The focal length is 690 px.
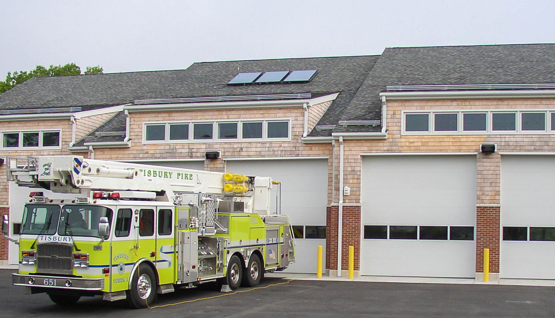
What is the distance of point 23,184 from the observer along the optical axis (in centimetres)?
1503

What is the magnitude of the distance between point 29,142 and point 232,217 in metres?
13.4

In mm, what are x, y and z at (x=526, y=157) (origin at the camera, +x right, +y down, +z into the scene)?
(8047, -52, 22038)

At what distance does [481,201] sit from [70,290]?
13.2 m

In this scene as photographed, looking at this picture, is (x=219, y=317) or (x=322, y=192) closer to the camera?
(x=219, y=317)

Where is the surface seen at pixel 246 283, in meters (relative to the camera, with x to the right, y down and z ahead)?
(-0.88, 3.51, 19.39)

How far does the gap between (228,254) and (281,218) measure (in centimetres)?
381

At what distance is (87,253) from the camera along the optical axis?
14.0 m

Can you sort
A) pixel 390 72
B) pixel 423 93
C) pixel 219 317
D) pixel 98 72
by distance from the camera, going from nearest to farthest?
pixel 219 317 → pixel 423 93 → pixel 390 72 → pixel 98 72

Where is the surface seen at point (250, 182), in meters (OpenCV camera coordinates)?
(-0.81, 0.70, 20.41)

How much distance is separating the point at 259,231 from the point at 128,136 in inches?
349

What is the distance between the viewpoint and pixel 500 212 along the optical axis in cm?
2186

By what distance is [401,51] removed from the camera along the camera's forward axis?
100 feet

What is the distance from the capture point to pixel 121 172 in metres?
15.6

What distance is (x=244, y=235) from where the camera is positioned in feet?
62.2

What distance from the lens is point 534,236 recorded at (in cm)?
2187

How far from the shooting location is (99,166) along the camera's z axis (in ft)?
49.5

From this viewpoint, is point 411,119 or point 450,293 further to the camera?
point 411,119

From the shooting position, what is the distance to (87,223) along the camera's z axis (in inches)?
563

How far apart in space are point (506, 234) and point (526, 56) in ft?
29.2

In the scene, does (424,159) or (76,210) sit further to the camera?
(424,159)

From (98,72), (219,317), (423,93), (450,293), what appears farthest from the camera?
(98,72)

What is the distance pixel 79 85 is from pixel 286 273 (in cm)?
1640
